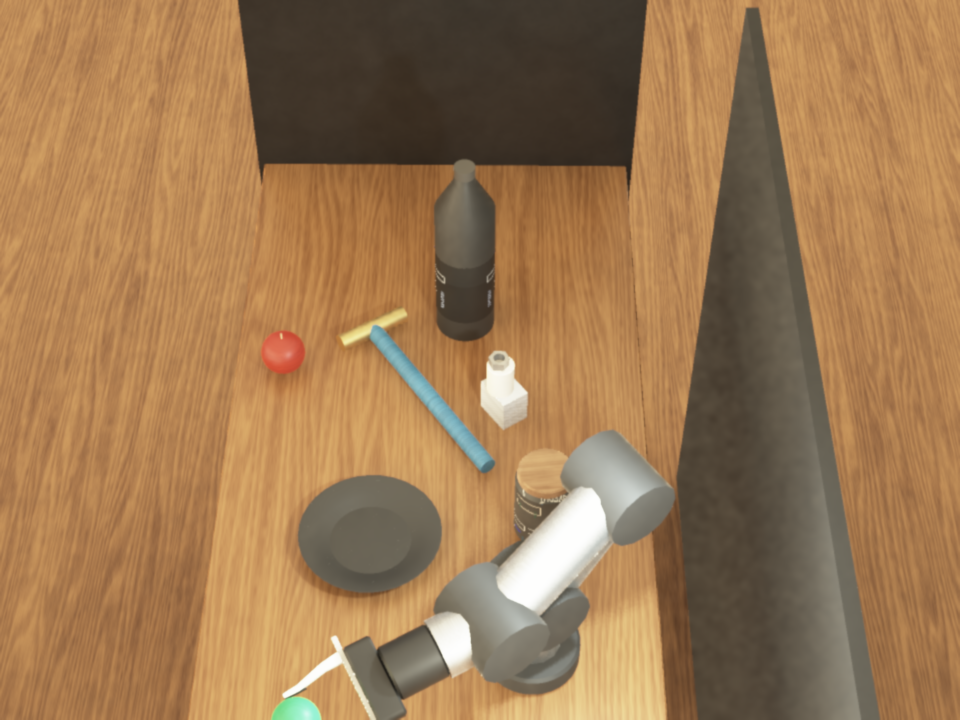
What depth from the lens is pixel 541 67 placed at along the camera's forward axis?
262.3 cm

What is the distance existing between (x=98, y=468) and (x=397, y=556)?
1379mm

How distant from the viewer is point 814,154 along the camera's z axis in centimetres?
410.3

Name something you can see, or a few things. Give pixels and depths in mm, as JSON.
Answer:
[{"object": "bottle", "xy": [465, 256], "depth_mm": 2380}, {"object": "hammer", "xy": [415, 380], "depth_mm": 2430}]

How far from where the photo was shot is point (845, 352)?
366.9 cm

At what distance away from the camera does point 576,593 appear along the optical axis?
6.591 ft

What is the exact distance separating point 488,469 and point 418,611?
0.818ft

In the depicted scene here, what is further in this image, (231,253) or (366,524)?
(231,253)

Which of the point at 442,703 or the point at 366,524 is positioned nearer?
the point at 442,703

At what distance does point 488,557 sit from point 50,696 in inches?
48.02

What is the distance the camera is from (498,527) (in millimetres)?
2285

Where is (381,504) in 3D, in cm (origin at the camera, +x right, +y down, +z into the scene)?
(-13.6, 19.9, 230.4)

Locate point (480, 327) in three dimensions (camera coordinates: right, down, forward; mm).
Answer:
(1, -49, 2500)

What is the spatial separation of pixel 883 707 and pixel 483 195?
4.474 feet

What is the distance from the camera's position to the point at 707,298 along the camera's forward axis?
2.977 m

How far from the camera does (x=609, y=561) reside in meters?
2.248

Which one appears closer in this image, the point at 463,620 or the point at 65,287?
the point at 463,620

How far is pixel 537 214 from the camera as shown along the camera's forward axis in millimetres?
2698
